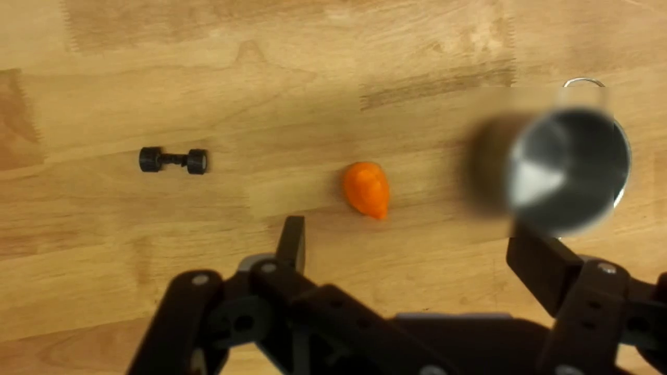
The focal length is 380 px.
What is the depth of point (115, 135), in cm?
32.1
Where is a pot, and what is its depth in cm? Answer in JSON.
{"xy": [573, 167], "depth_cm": 33.3}
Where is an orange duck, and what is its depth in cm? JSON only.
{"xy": [366, 189], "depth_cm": 30.2}
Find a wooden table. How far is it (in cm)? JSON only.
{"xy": [292, 104], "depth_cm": 32.2}
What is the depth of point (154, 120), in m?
0.320
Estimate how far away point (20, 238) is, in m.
0.337
